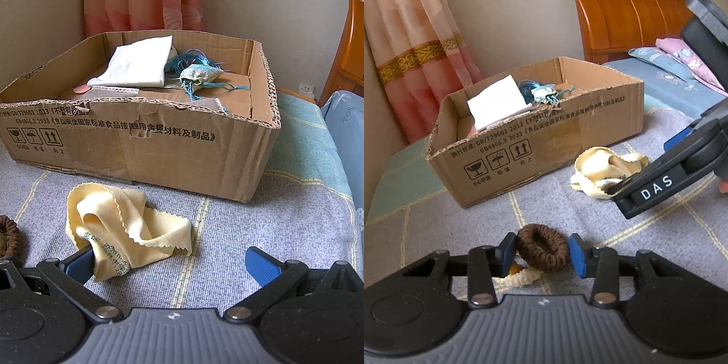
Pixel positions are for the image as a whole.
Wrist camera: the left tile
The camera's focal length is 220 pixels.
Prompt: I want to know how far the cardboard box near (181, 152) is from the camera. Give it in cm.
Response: 14.1 cm

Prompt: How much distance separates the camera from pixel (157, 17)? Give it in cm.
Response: 50.6 cm

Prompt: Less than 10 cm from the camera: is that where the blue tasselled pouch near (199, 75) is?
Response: No

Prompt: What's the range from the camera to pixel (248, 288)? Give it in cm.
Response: 13.1 cm

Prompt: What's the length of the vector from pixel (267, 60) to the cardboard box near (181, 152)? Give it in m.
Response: 0.993 m

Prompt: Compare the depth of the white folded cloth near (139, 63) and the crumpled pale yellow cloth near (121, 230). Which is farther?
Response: The white folded cloth

